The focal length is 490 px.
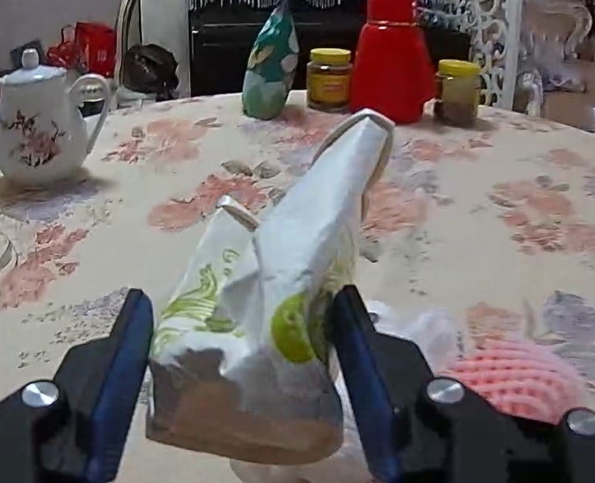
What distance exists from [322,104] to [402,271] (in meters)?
0.549

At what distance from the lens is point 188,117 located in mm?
840

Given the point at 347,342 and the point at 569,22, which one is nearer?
the point at 347,342

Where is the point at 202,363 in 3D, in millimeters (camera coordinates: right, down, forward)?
(-19, 26, 99)

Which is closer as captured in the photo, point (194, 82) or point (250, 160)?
point (250, 160)

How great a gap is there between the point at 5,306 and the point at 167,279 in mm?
143

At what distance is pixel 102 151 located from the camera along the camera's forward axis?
678 millimetres

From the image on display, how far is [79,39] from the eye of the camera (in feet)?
8.410

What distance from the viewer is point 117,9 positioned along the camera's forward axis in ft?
10.676

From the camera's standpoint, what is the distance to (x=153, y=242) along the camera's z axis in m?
0.461

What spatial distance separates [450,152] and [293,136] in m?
0.249

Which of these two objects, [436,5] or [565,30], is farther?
[565,30]

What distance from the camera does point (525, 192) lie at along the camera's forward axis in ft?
1.963

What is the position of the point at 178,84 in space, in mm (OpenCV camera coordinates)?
(-651, -866, 2534)

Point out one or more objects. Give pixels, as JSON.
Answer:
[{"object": "crumpled white-and-green packet", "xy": [286, 263]}, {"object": "white plastic bag", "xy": [412, 334]}, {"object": "pink foam net", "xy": [514, 381]}]

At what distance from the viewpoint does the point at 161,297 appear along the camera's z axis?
38.5cm

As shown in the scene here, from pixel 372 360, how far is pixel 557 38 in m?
3.639

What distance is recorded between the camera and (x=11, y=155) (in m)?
0.504
